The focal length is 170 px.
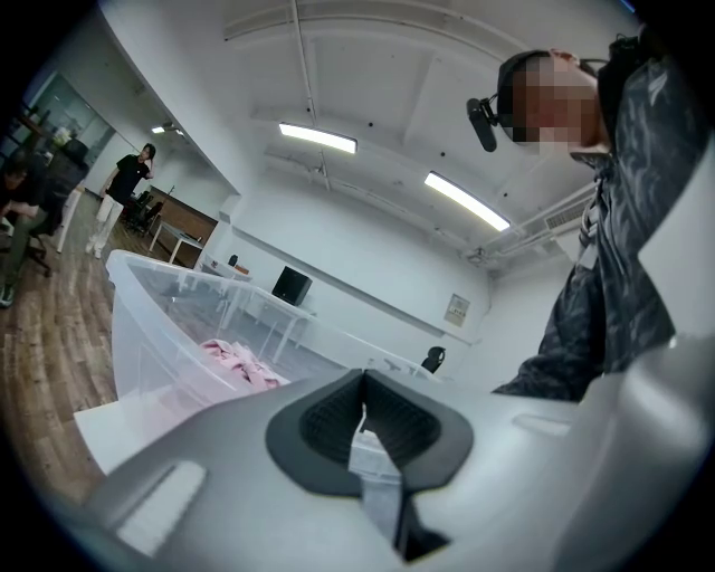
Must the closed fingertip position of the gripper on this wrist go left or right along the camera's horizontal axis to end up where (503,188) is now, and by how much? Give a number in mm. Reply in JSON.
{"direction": "right", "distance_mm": 1839}

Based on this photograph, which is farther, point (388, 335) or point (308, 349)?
point (388, 335)

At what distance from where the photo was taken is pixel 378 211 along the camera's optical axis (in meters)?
3.136

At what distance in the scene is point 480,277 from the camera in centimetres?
307.1

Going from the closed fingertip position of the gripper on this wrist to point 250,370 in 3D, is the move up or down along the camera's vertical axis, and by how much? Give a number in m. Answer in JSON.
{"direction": "down", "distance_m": 0.142}

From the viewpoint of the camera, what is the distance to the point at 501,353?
84.49 inches

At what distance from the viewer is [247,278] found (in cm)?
273.1

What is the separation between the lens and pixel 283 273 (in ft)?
7.994

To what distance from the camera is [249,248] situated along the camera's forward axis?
303.4 centimetres

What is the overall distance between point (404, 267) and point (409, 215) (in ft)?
3.225

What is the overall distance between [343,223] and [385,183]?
1.064m

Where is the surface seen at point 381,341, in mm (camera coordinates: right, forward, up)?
(349, 2896, -1005)

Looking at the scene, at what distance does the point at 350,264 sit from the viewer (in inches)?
117.83

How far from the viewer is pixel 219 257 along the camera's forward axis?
2890 mm

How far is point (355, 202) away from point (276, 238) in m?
1.706

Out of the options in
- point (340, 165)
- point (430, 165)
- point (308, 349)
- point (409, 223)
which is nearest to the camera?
point (308, 349)

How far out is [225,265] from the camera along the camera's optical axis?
94.23 inches

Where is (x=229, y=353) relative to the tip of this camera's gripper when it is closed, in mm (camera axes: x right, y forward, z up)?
(-314, 205, -106)

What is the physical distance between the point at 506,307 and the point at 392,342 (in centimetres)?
218.2

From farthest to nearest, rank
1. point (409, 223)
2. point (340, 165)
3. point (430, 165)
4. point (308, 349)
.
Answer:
point (409, 223) > point (340, 165) > point (430, 165) > point (308, 349)

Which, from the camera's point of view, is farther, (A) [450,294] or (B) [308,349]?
(A) [450,294]

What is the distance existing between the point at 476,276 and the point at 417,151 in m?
2.583

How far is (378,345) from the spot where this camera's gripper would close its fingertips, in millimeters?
2972

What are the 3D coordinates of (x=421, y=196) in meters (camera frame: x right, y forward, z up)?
(1.014, 2.581, 1.511)

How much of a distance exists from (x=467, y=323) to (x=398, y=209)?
2.557 m

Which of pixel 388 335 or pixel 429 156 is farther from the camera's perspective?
pixel 388 335

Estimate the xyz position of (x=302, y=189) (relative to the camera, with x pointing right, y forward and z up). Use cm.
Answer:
(-124.8, 314.3, 200.3)
